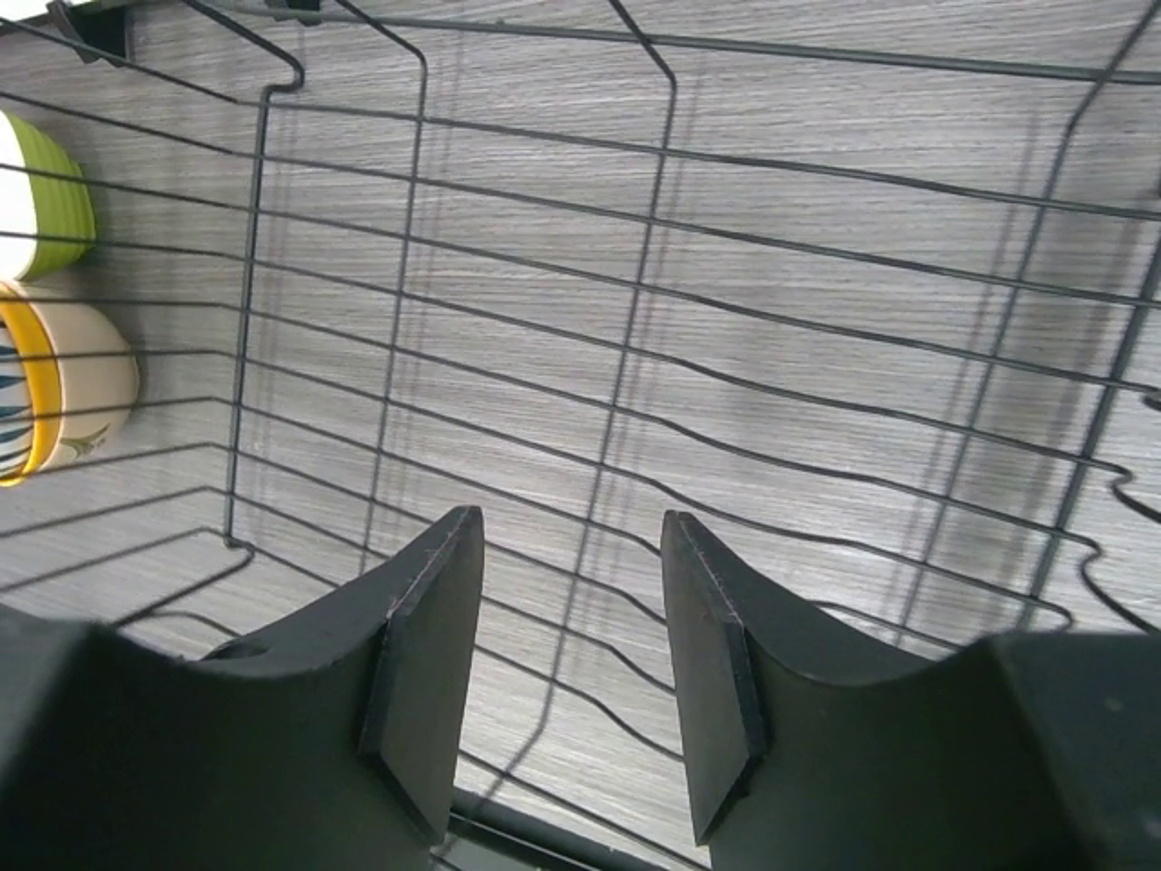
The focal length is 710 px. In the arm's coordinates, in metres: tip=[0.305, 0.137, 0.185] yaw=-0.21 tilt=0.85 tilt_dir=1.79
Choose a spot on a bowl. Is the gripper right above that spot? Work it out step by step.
Bowl: at (39, 204)
Spot straight below the gripper: (745, 433)
Offset right in the image ≈ -0.394 m
Offset up in the image ≈ 0.114 m
Image right, in the arm's axes = (cos(yaw), sin(yaw)) = (cos(-0.21), sin(-0.21)) = (0.978, -0.208)
Image up, in the arm's axes = (-sin(yaw), cos(yaw)) = (0.208, 0.978)
Move = offset right × image right + offset up × image up = -0.394 × (0.978, -0.208) + 0.114 × (0.208, 0.978) = (-0.362, 0.193) m
New position = tip + move = (0.305, 0.137) + (-0.362, 0.193) = (-0.057, 0.330) m
Length of the move = √((-0.362)² + 0.193²) = 0.410 m
Lined up (within 0.02 m)? 0.410 ≥ 0.02, so no
